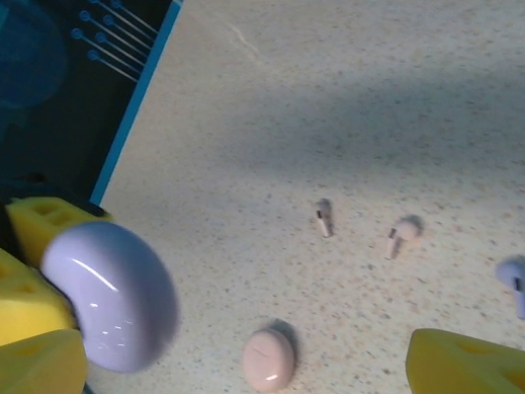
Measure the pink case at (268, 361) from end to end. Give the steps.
True span ≈ 4.7 cm
Opposite edges: (264, 329), (273, 391)
Span in the image = √((273 - 264)² + (391 - 329)²) = 63 px
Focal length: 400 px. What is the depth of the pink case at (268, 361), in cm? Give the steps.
Distance from the camera = focal length · true span / span in the image = 400 · 4.7 / 63 = 29.8 cm
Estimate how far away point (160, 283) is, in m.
0.113
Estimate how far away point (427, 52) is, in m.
0.334
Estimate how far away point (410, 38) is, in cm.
35.1
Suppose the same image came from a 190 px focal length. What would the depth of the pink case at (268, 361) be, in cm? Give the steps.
Distance from the camera = focal length · true span / span in the image = 190 · 4.7 / 63 = 14.2 cm
